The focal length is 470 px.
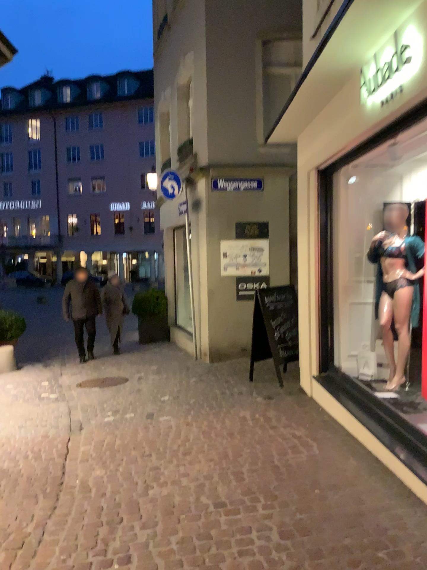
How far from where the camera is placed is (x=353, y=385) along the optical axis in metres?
4.38

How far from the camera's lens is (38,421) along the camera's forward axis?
4832mm

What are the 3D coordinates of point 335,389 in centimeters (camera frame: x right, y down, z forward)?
(120, 108, 457)

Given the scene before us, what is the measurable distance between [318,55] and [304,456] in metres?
2.91

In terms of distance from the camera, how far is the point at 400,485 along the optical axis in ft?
9.76

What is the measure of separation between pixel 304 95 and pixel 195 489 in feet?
10.8

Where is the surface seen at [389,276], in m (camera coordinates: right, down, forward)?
(1.69, -0.03, 4.52)

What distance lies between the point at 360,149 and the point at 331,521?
278cm

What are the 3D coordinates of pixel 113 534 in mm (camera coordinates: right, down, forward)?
(-548, 1410, 2602)

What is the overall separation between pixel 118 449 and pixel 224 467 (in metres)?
1.01

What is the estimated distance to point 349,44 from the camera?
10.2ft

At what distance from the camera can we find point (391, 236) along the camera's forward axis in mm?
4523

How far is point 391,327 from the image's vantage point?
4531 mm

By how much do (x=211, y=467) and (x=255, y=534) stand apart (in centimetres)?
96

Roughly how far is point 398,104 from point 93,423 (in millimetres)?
3870

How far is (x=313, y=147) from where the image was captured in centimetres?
475

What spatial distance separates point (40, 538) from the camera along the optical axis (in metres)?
2.59

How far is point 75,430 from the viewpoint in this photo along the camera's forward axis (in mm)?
4523
